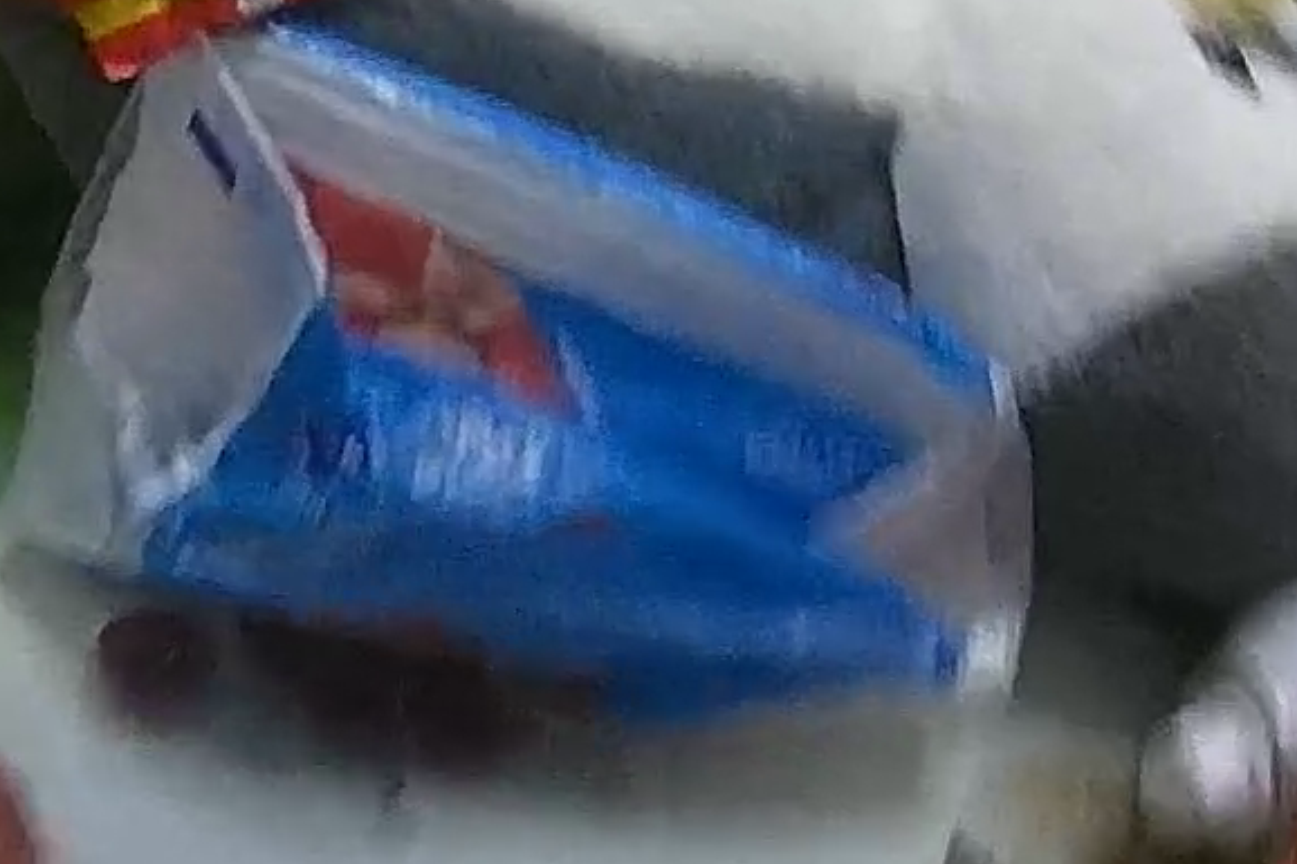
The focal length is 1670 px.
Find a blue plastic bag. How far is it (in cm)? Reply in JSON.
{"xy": [384, 346], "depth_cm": 23.5}
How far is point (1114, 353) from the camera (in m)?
0.257
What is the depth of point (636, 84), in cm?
26.4
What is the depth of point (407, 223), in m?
0.246
